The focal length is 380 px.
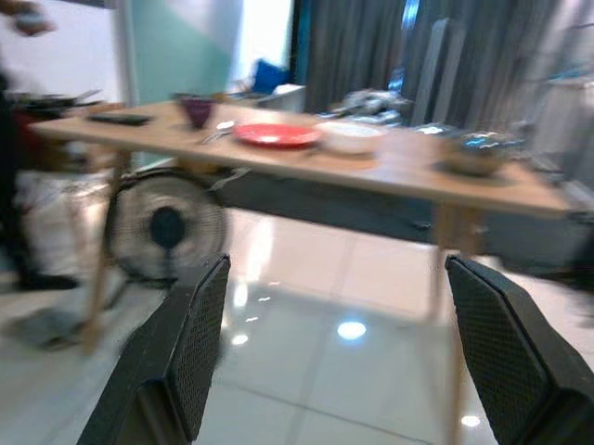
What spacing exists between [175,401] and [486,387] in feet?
0.222

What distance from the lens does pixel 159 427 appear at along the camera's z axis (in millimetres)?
66

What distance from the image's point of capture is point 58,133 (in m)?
0.850

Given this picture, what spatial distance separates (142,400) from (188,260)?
37.80 inches

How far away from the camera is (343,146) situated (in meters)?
0.867

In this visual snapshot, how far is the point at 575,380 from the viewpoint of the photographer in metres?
0.064

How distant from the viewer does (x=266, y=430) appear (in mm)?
937

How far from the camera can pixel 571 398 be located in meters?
0.063

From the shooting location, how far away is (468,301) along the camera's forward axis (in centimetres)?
9.6

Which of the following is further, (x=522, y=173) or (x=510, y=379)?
(x=522, y=173)

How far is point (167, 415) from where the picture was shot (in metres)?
0.068

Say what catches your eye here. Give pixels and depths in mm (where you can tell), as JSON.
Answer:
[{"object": "metal bowl", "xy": [476, 153], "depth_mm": 792}, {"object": "dark purple cup", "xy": [197, 109], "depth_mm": 911}, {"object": "white bowl", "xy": [353, 137], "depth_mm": 850}, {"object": "long wooden table", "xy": [391, 171]}, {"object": "red plate", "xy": [276, 135], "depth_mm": 900}]

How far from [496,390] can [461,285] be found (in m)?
0.028

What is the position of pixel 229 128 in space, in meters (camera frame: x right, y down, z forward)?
(-0.184, -0.233, 0.967)

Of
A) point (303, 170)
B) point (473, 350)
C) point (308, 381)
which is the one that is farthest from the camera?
point (308, 381)

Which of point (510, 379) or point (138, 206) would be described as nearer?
point (510, 379)

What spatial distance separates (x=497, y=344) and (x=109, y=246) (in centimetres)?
100.6

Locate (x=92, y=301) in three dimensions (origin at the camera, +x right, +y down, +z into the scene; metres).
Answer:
(-0.576, 0.232, 1.022)
